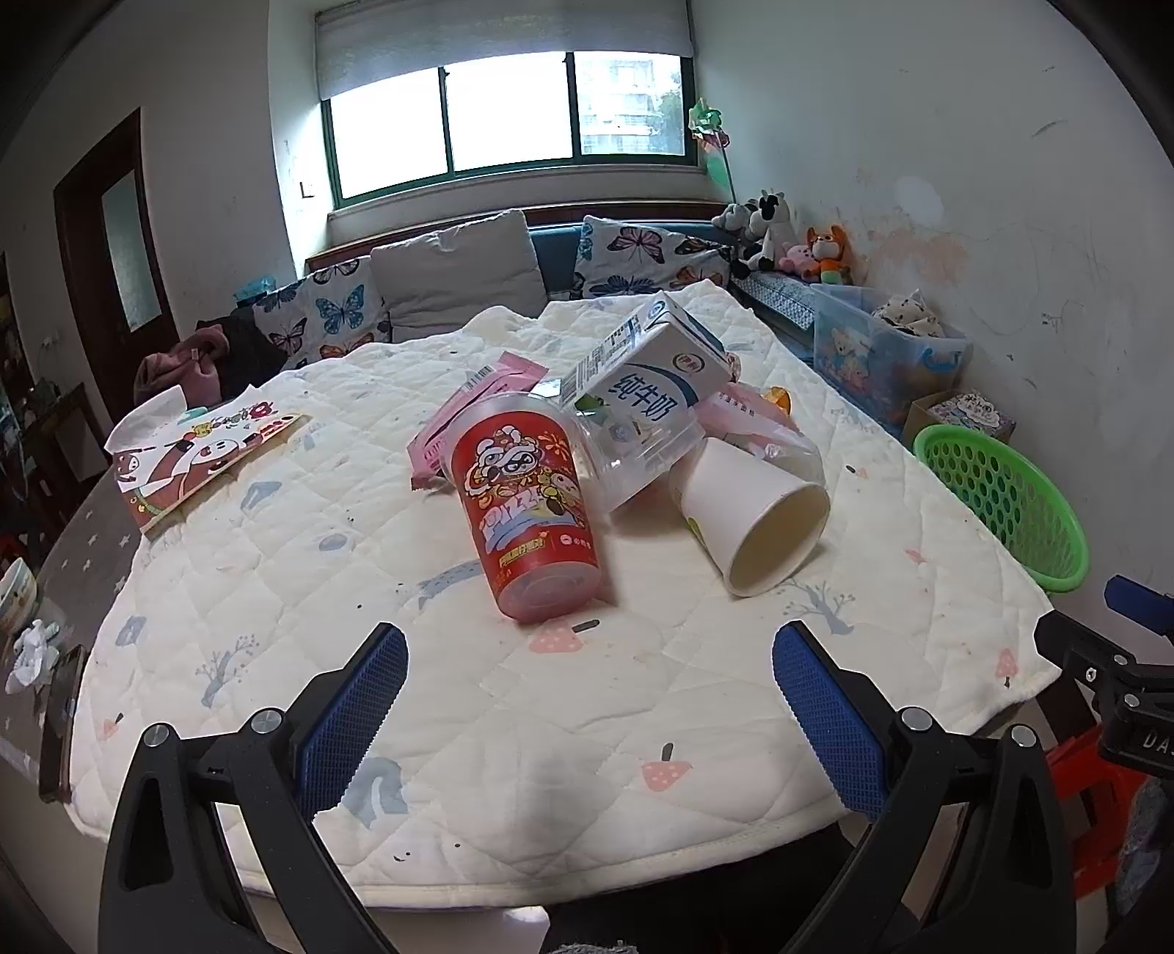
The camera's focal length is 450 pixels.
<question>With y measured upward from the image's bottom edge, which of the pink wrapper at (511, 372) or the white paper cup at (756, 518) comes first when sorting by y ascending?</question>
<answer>the white paper cup</answer>
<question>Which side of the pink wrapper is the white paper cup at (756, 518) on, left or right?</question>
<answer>right</answer>
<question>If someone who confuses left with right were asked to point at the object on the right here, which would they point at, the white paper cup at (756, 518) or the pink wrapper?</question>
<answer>the pink wrapper</answer>
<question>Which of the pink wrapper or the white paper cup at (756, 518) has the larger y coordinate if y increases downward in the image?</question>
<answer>the white paper cup</answer>
